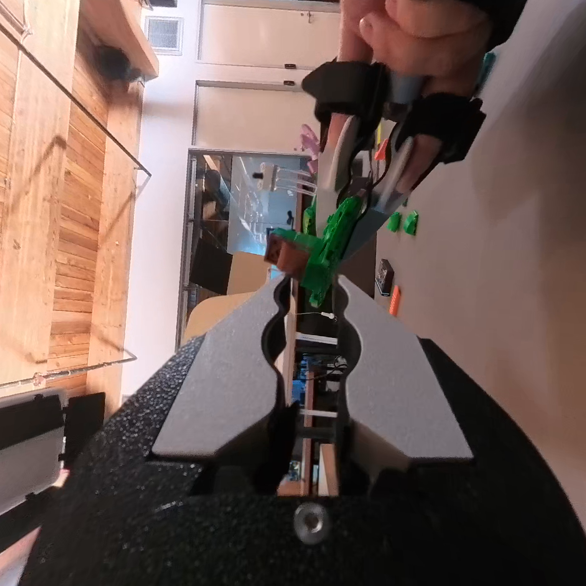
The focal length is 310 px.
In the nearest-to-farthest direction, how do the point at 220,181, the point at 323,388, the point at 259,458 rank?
the point at 259,458 < the point at 323,388 < the point at 220,181

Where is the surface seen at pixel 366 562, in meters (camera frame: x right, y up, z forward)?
(0.011, -0.040, 0.043)

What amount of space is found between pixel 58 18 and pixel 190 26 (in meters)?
1.983

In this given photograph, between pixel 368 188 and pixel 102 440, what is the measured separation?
7.52 inches

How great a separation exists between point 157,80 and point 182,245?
229.7 centimetres

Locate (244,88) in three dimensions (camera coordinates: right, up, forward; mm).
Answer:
(-640, 2813, 4456)

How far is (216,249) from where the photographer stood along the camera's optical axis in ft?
6.097

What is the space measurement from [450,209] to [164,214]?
4466 millimetres

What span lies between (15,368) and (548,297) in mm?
3640

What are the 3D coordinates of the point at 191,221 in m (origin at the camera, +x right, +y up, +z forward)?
(-1.355, 0.960, 4.315)

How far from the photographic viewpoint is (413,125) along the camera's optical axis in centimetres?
16.7

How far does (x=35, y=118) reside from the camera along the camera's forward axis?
296.3 cm

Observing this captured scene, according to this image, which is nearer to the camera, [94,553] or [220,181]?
[94,553]

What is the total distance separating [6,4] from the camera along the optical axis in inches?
114.42

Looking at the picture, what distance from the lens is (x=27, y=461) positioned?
61.0 cm

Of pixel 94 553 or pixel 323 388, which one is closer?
pixel 94 553

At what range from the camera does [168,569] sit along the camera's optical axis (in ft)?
0.143

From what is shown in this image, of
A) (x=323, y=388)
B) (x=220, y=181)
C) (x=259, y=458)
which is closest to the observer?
(x=259, y=458)

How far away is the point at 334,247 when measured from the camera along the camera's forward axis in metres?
0.156

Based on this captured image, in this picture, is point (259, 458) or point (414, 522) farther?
point (259, 458)

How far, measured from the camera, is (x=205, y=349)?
0.091m

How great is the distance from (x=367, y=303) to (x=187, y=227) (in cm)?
451.3

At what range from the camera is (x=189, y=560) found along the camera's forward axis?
0.045 m
